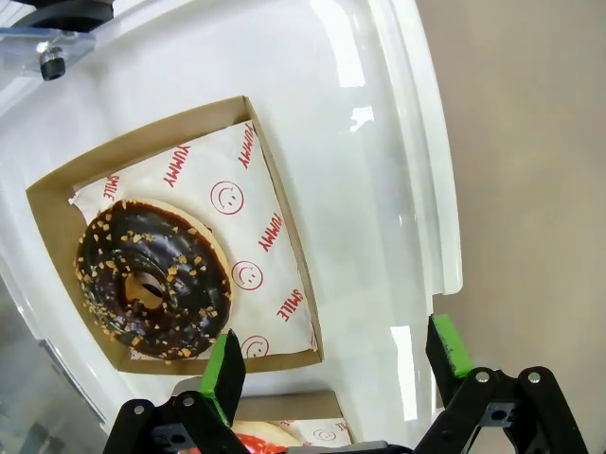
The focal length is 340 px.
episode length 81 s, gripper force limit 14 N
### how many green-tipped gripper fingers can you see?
two

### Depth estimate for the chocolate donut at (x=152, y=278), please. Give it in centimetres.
17.0 cm

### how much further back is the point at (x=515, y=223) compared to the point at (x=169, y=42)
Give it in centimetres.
3.1 cm

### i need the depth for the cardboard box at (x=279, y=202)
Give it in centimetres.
16.1 cm

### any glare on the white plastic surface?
Yes, there are bright light reflections on it, mostly toward the right side.

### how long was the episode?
The episode was 81 s long.

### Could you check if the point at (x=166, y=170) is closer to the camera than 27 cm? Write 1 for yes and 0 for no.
1

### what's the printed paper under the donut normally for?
lining food packaging

